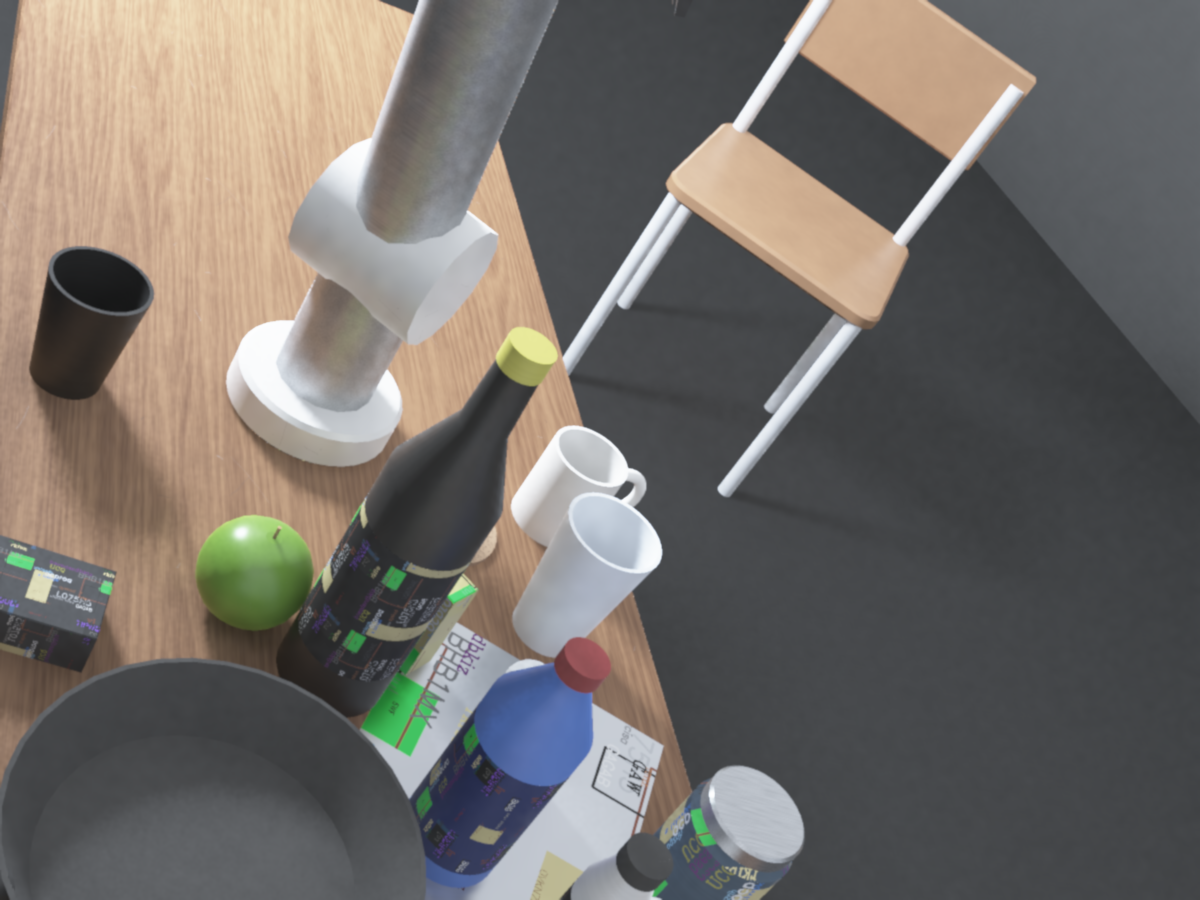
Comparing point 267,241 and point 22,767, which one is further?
point 267,241

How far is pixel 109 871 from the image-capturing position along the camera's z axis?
0.79 metres

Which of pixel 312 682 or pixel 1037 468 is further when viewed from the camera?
pixel 1037 468

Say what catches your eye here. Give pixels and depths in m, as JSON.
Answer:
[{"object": "jar", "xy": [731, 838], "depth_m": 0.898}]

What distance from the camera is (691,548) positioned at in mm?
2542

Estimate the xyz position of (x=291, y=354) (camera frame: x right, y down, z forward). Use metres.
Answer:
(-0.235, -0.073, 1.099)

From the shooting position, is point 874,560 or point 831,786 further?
point 874,560

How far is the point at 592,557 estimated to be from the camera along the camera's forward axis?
3.338ft

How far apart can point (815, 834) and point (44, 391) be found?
4.882 feet

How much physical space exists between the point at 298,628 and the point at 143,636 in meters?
0.10

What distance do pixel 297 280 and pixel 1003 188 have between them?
4.13 meters

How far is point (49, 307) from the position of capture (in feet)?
3.23

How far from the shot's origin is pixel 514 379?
2.642 feet

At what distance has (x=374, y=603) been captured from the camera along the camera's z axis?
882mm

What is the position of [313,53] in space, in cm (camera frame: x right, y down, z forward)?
(-31.7, -43.9, 159.9)

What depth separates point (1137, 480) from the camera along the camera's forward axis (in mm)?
3755

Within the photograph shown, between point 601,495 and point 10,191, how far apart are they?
54.4 cm

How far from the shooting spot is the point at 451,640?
105.1cm
